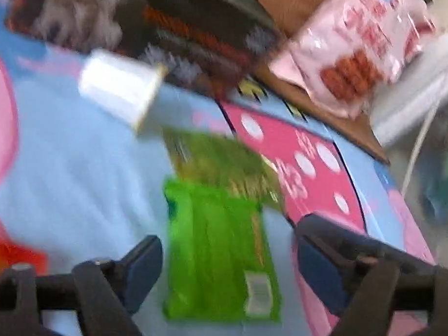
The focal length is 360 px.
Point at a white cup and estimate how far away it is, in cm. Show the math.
Location: (120, 89)
Edges: (104, 110), (129, 59)
Apparent size = sqrt((129 - 104)**2 + (110 - 59)**2) = 57 px
True size ~ 3.3 cm
Depth = focal length * true size / apparent size = 360 * 3.3 / 57 = 20.8 cm
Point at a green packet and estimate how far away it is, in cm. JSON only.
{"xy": [220, 253], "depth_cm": 18.5}
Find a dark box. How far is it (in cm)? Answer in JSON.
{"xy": [140, 18], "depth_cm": 22.7}
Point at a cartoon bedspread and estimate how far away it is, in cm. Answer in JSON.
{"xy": [71, 165], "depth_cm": 17.4}
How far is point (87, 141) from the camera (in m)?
0.191
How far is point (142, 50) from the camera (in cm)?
24.9
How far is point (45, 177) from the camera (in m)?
0.158
